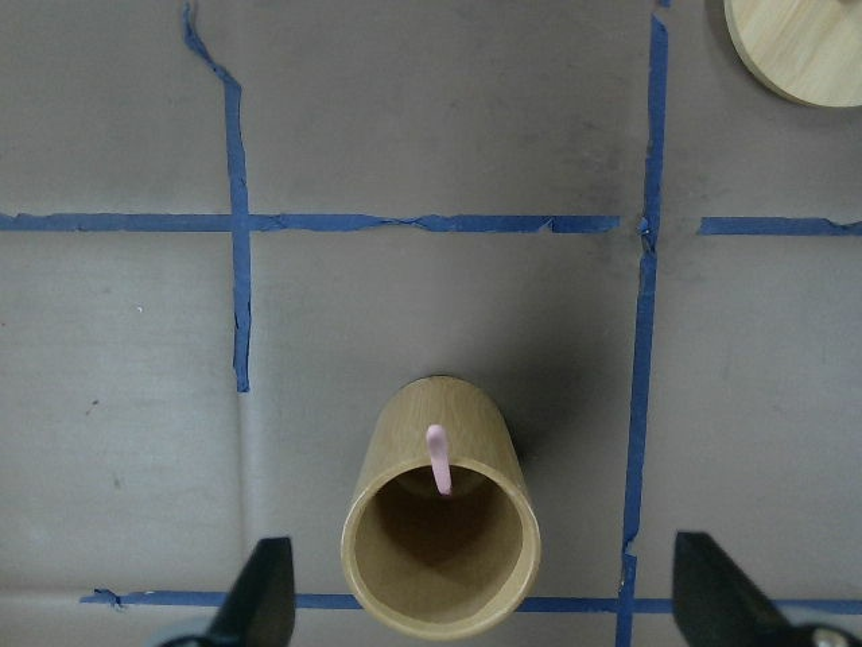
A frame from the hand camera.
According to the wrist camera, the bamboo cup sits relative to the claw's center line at eight centimetres down.
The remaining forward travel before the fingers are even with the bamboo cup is fourteen centimetres.
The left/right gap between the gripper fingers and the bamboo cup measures one centimetre left.
